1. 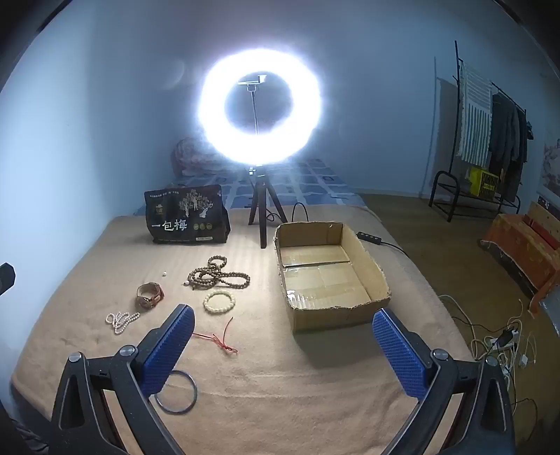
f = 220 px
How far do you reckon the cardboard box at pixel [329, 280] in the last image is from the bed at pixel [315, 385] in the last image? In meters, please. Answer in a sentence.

I get 0.216 meters.

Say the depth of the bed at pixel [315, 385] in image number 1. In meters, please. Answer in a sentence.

That's 0.246 meters.

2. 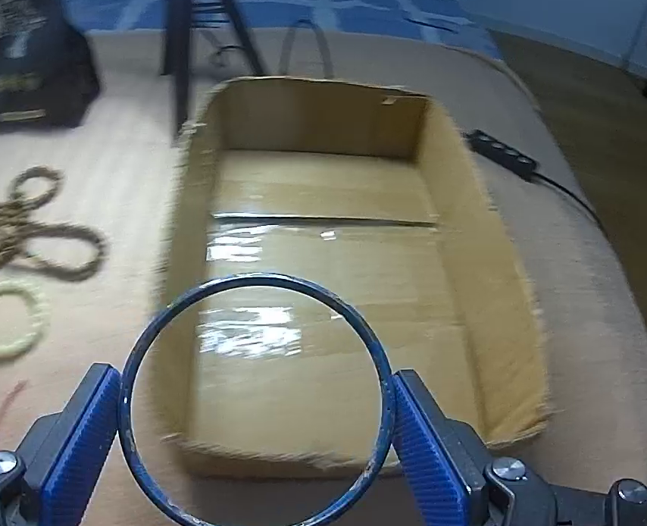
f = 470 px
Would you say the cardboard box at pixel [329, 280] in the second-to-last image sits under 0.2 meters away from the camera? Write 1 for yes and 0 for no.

0

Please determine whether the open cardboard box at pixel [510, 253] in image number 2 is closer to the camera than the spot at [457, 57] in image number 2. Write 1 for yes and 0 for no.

1

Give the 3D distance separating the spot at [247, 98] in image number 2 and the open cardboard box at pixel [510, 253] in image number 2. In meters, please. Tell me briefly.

Approximately 0.210 meters.

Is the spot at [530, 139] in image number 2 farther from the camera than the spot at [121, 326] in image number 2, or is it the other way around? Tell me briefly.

The spot at [530, 139] in image number 2, by depth.

